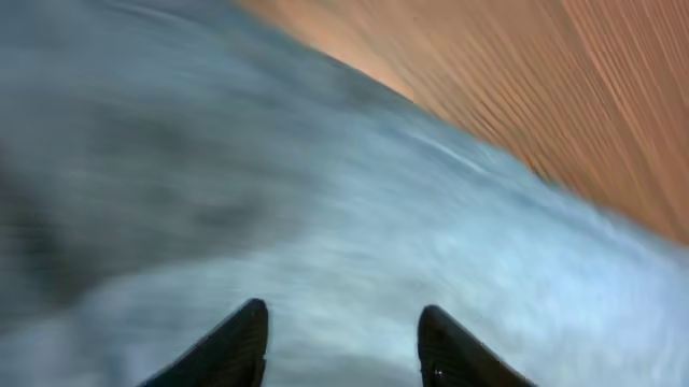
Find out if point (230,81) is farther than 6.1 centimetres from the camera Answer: Yes.
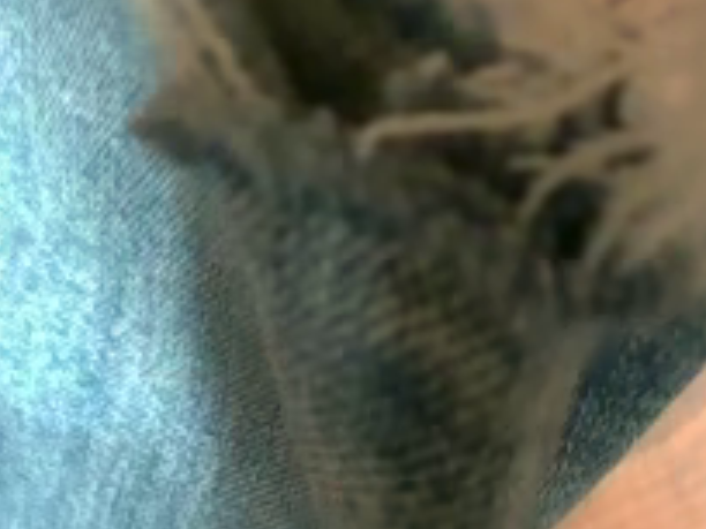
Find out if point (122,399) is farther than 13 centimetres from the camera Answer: Yes.
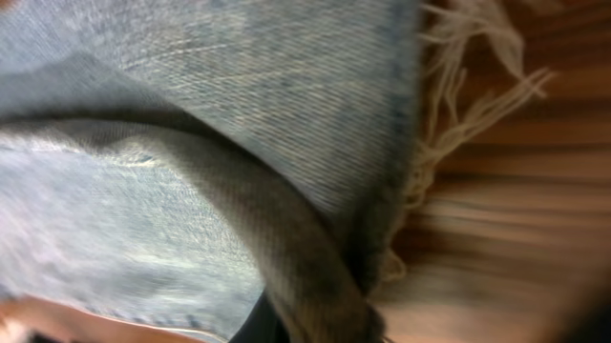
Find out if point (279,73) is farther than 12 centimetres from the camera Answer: No.
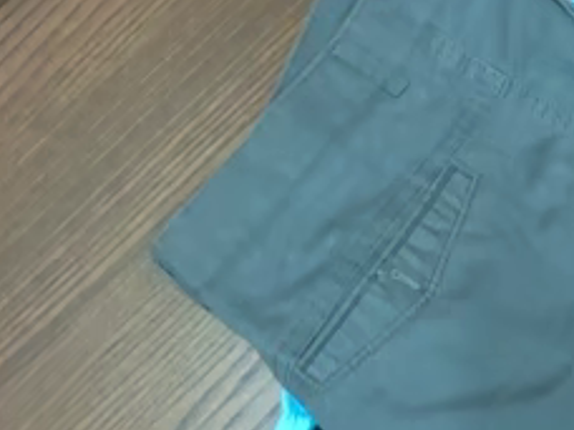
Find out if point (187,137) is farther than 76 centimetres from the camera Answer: No.
